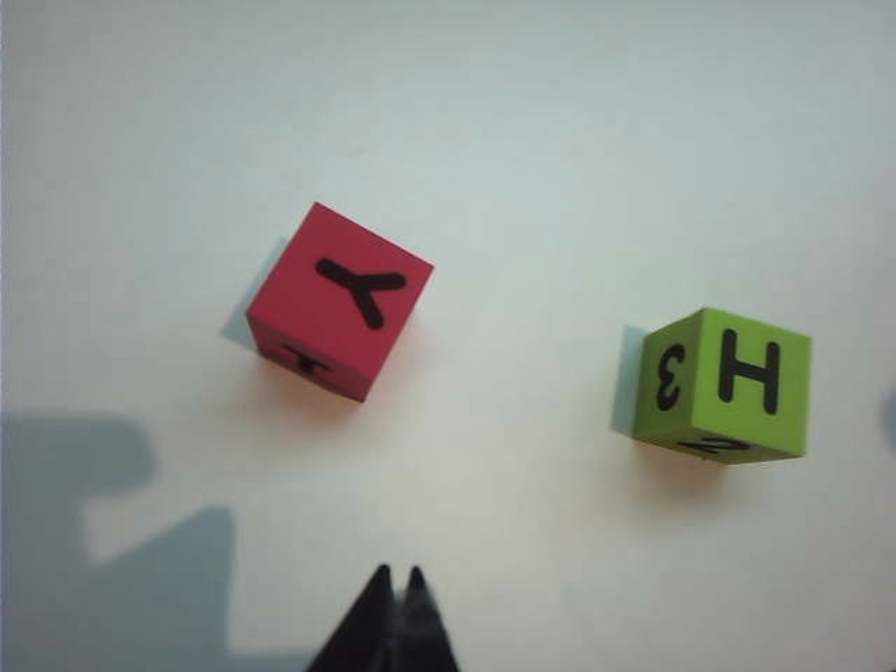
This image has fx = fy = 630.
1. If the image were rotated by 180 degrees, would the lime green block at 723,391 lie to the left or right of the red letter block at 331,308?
left
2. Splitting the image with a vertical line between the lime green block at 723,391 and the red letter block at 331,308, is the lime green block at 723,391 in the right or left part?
right
